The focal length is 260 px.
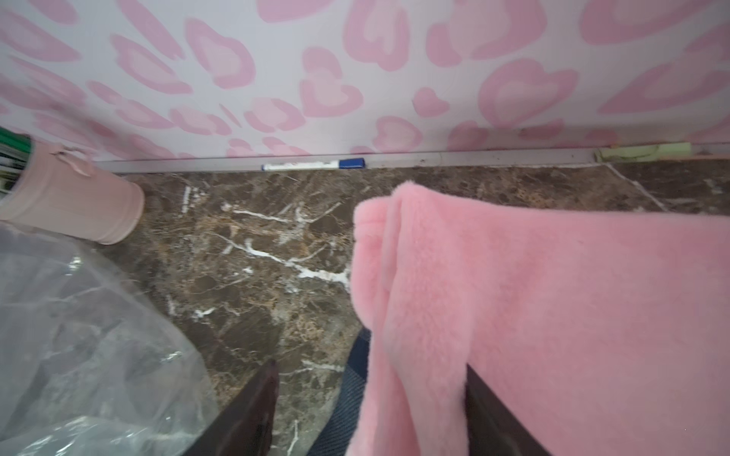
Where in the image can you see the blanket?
[534,296]

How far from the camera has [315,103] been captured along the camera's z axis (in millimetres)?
267

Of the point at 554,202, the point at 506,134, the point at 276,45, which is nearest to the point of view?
the point at 276,45

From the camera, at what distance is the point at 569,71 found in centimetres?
19.8

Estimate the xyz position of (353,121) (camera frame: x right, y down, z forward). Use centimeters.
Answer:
(-1.0, -11.1, 28.3)

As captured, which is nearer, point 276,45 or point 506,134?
point 276,45

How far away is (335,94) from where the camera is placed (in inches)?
9.91

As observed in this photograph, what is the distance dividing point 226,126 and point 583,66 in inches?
14.30

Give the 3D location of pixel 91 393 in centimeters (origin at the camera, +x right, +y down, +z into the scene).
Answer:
(-32.5, 18.5, 30.6)

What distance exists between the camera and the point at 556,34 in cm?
17.6

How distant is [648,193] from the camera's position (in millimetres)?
227

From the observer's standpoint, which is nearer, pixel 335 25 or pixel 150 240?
pixel 335 25

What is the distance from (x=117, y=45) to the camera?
235 mm

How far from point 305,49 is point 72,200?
0.32 meters

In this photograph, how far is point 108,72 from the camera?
0.873ft

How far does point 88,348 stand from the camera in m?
0.33

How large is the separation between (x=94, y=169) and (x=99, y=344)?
0.21 metres

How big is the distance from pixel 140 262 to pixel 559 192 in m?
0.51
